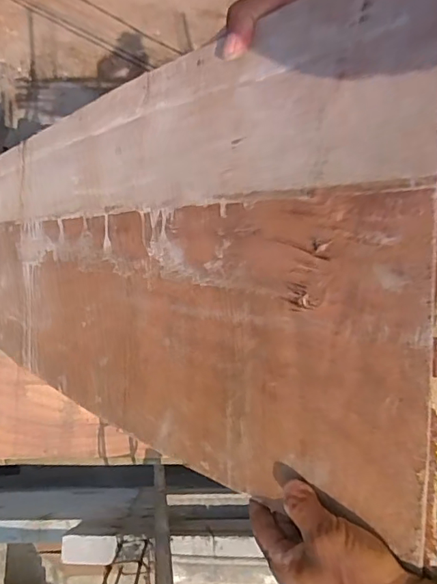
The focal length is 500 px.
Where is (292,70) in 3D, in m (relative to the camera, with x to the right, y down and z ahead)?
(0.048, -0.151, 0.372)

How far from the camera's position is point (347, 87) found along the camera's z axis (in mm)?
341

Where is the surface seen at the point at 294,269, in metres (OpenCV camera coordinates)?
(0.053, -0.015, 0.380)

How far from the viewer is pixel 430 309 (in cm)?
31.4

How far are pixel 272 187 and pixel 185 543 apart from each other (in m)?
1.255

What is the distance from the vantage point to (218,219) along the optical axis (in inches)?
17.13

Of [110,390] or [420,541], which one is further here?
[110,390]

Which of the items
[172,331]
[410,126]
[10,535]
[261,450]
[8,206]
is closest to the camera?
[410,126]

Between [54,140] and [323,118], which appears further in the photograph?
[54,140]

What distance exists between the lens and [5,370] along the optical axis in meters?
1.252

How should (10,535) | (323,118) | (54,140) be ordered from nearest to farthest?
(323,118)
(54,140)
(10,535)

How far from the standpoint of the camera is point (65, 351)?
27.44 inches

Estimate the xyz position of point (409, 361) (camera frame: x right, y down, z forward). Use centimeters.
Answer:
(11.6, 4.5, 32.8)

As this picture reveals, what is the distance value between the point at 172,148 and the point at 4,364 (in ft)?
3.244

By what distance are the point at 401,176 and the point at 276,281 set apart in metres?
0.116

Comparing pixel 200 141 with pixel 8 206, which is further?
pixel 8 206

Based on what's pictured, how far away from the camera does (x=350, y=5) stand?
0.333 m

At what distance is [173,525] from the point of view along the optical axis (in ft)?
4.853

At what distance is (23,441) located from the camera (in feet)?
3.907

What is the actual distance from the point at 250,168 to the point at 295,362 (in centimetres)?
15.4

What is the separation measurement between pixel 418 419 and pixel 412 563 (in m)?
0.105

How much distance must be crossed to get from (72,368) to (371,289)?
18.59 inches

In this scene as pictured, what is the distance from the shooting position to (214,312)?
448mm
